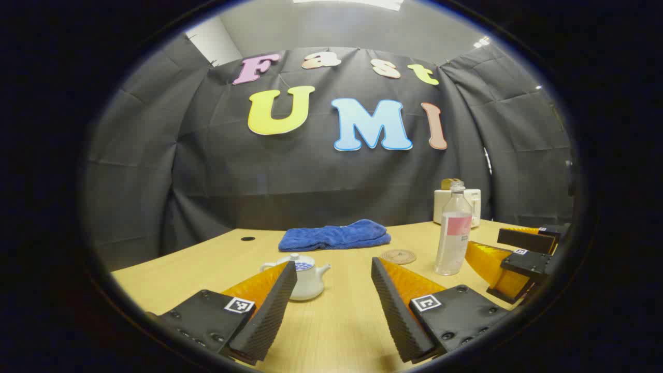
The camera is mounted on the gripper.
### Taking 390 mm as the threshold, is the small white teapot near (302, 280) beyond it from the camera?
No

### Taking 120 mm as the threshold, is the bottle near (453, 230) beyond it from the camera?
Yes

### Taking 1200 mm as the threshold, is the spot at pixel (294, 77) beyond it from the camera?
No

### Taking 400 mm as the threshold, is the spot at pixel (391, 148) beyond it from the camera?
Yes

